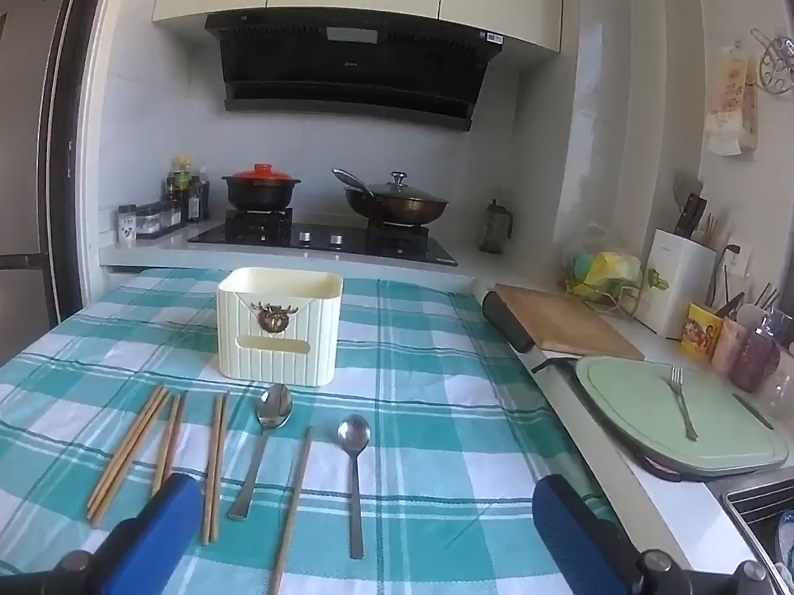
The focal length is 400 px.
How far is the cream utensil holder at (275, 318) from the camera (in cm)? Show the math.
Real size: about 15.8 cm
Edges: (217, 320), (337, 331)
Size in pixels = sqrt((337 - 217)^2 + (331 - 320)^2) = 121 px
Distance from the camera = focal length * real size / size in pixels = 400 * 15.8 / 121 = 52.2 cm
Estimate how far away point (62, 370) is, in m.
0.479
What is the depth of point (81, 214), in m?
0.811
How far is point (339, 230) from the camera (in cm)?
134.1
